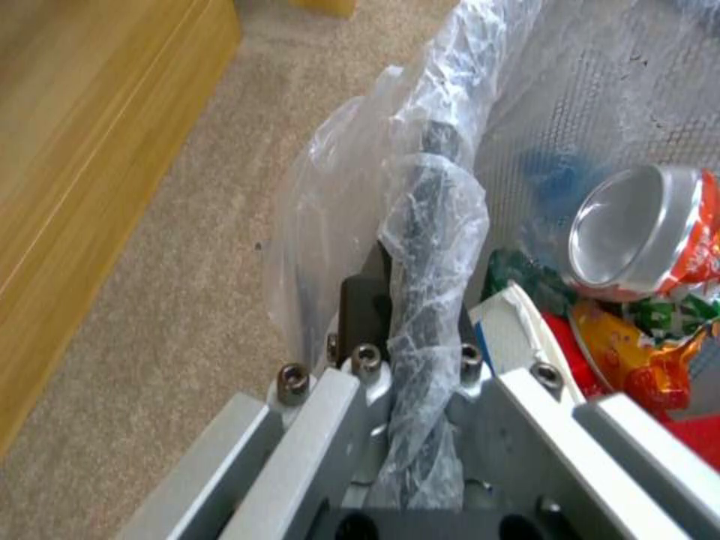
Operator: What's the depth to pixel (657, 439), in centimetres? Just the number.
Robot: 6.9
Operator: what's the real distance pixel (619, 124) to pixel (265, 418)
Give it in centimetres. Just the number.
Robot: 18.9
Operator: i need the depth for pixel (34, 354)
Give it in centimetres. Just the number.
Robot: 36.2
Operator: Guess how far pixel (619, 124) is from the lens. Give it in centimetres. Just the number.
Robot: 17.3
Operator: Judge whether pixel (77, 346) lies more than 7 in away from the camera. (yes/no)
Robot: yes
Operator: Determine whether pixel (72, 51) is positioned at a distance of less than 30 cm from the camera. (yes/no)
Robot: no
